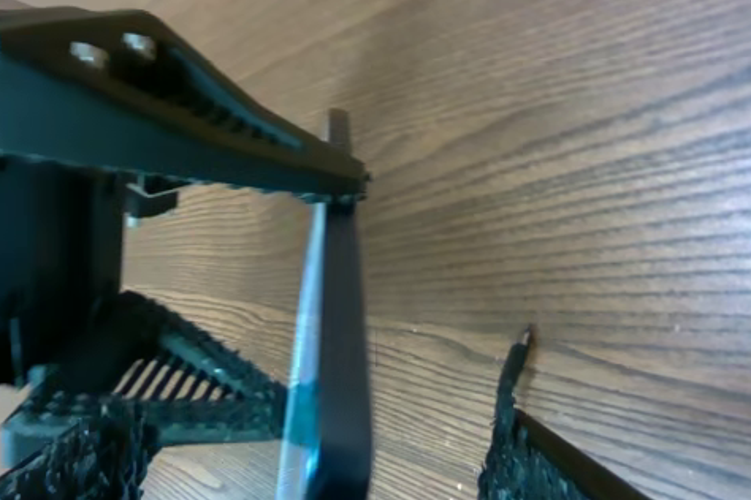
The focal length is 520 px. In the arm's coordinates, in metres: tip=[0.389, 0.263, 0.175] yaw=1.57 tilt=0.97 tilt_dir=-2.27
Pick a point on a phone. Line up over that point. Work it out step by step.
Phone: at (328, 375)
Spot straight below the gripper: (644, 367)
Offset right in the picture: about 0.016 m (measured parallel to the ground, though from here the point appears left of the landing spot)
Offset up in the picture: about 0.013 m
Picture right, in the arm's axes = (cos(yaw), sin(yaw)) = (cos(1.57), sin(1.57)) = (0.001, 1.000)
Picture up, in the arm's axes = (-sin(yaw), cos(yaw)) = (-1.000, 0.001)
Move = offset right * picture right + offset up * picture up = 0.016 * (0.001, 1.000) + 0.013 * (-1.000, 0.001) = (-0.013, 0.016) m
Target = tip + move = (0.389, 0.263) + (-0.013, 0.016) = (0.376, 0.279) m
Length of the move = sqrt((-0.013)^2 + 0.016^2) = 0.021 m
Lined up to begin with (within 0.02 m)? 0.021 >= 0.02, so no
